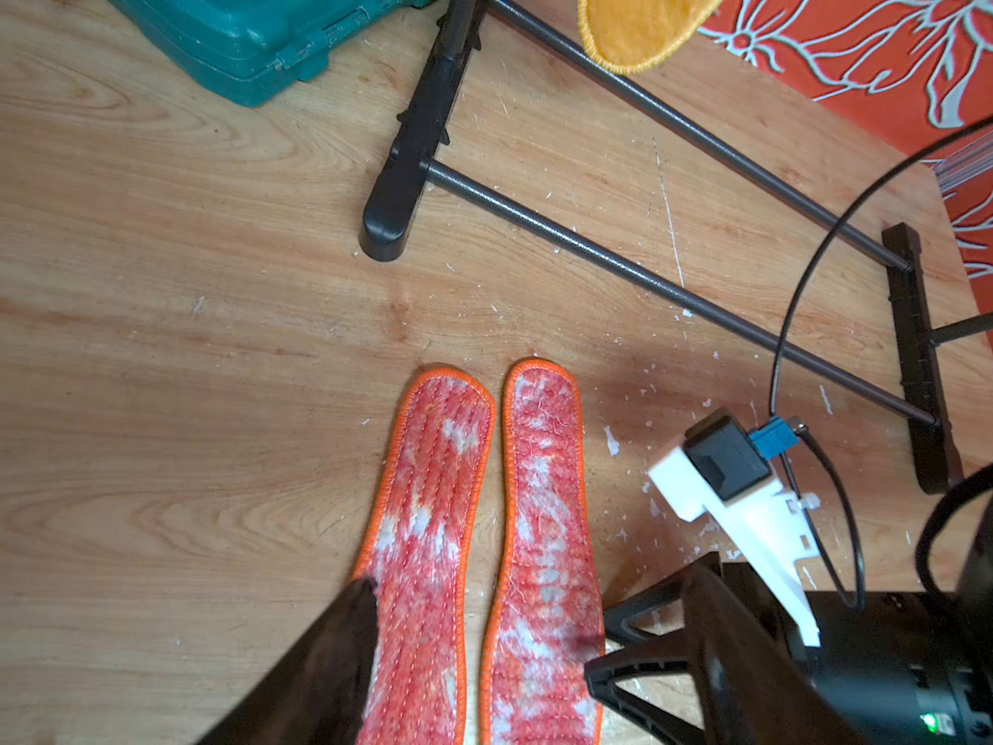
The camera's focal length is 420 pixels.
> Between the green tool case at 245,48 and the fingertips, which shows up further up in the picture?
The green tool case at 245,48
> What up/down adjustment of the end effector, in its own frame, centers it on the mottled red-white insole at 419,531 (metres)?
Down by 0.092 metres
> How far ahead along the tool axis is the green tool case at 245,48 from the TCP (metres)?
0.206 metres
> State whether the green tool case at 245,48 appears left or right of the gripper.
Left
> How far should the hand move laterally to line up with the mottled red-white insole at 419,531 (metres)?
Left by 0.052 metres
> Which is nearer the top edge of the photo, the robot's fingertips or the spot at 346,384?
The spot at 346,384
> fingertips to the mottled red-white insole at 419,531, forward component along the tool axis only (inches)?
4.0 inches
